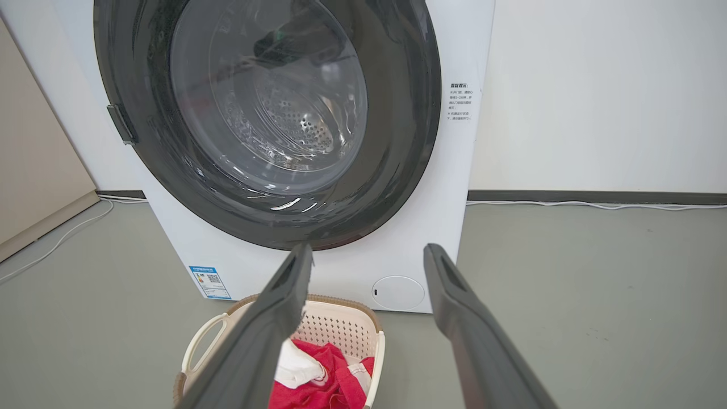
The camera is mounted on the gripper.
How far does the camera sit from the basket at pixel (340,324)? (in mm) About 530 mm.
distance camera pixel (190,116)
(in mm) About 460 mm.
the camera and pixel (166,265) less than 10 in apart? No.
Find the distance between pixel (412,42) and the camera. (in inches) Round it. About 12 in.
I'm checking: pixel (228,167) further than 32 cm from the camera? Yes.
